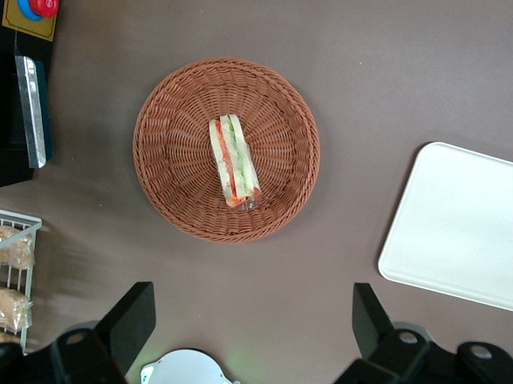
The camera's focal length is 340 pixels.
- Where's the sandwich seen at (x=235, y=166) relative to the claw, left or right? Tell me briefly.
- Left.
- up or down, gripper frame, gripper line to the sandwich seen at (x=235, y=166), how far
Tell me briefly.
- Approximately 16 millimeters up.
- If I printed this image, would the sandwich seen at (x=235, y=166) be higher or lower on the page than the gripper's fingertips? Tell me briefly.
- In the image, the sandwich seen at (x=235, y=166) appears higher than the gripper's fingertips.
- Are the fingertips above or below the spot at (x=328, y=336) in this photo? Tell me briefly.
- The fingertips appear above the spot at (x=328, y=336) in the photo.
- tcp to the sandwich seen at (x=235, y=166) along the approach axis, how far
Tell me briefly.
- 336 millimeters along the approach axis.
